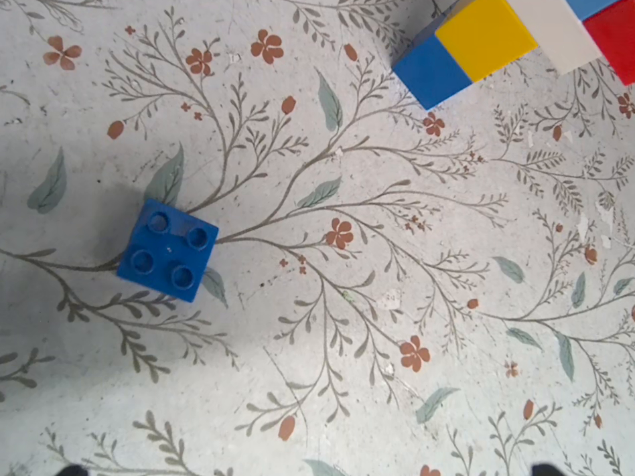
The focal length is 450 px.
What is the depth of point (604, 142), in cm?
31.9
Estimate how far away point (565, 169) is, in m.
0.30
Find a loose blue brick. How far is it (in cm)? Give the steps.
Location: (169, 251)
Endpoints: (131, 235), (207, 266)
Size in pixels = √((207 − 131)² + (266 − 235)²) = 82 px
Physical size ≈ 3.2 cm
Depth = focal length × physical size ÷ size in pixels = 450 × 3.2 ÷ 82 = 17.6 cm
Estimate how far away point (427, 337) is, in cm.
24.6
